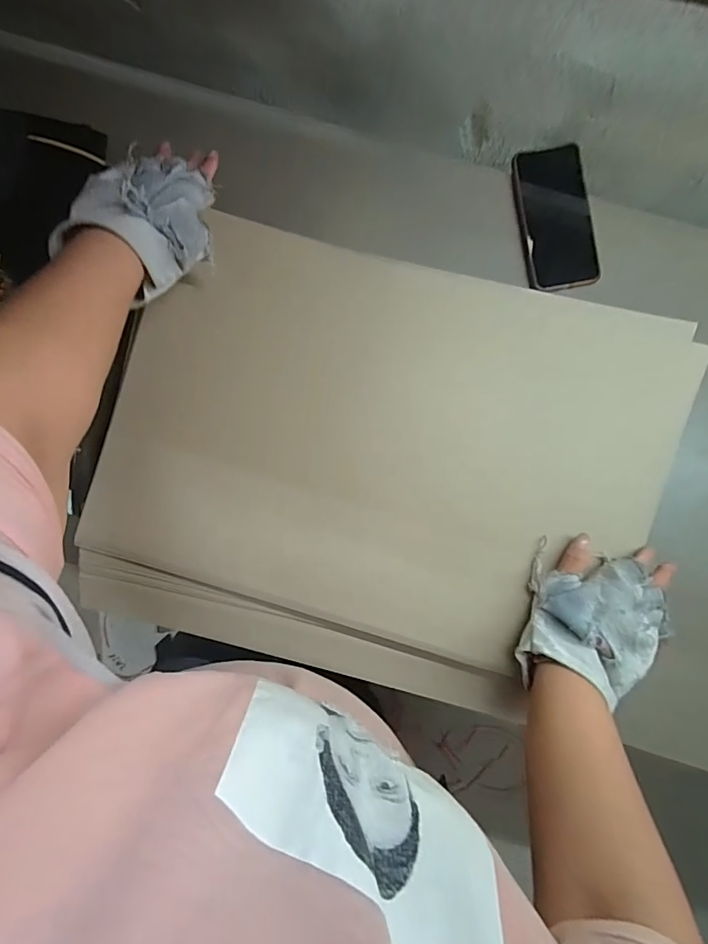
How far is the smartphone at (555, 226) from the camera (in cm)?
51.6
